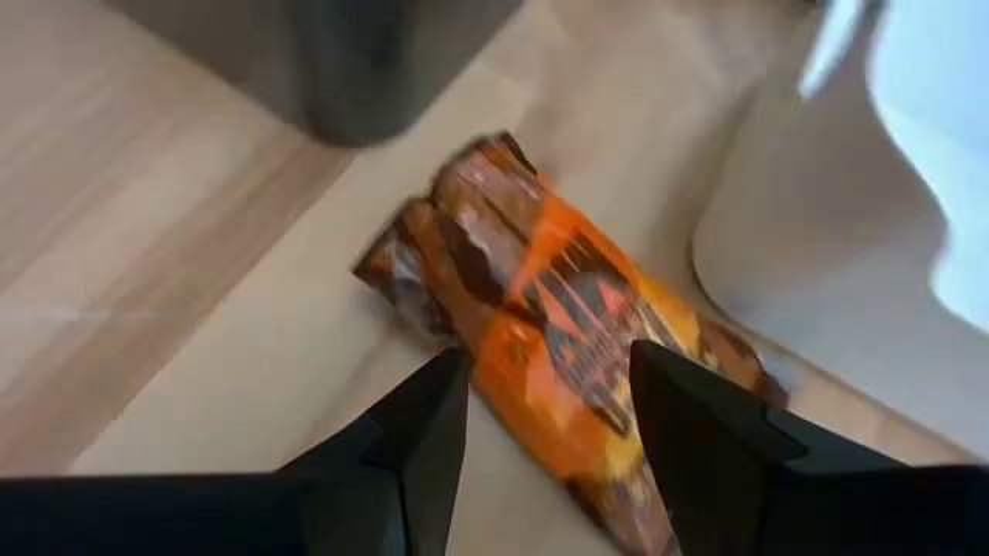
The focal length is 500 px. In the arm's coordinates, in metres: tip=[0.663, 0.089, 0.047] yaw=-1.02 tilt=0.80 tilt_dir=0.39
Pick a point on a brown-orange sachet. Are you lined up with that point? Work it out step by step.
Brown-orange sachet: at (564, 334)
Spot straight below the gripper: (520, 388)
Offset right in the image ≈ 0.011 m
Offset up in the image ≈ 0.013 m
Image right, in the arm's axes = (cos(yaw), sin(yaw)) = (cos(-1.02), sin(-1.02)) = (0.523, -0.852)
Image up, in the arm's axes = (-sin(yaw), cos(yaw)) = (0.852, 0.523)
Move = offset right * image right + offset up * image up = 0.011 * (0.523, -0.852) + 0.013 * (0.852, 0.523) = (0.017, -0.003) m
Goal = tip + move = (0.663, 0.089) + (0.017, -0.003) = (0.680, 0.086) m
Distance to move = sqrt(0.017^2 + (-0.003)^2) = 0.017 m
Lined up (within 0.02 m)? 0.017 < 0.02, so yes
